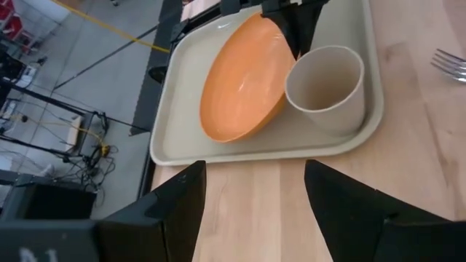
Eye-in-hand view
Work out how far the gripper fingertips are from the fork at (x=450, y=64). Answer in cm.
Answer: 31.3 cm.
Q: fingertip offset to the cup at (x=324, y=88) in gripper frame, in cm?
Answer: 10.5 cm to the right / 0.6 cm up / 21.0 cm forward.
How far away along the pointing direction is the tray at (x=290, y=138) from the gripper fingertips, in cm?
Answer: 24.0 cm.
Left of the end effector or right of it, where's the tray at (x=290, y=138)?
Answer: Right.
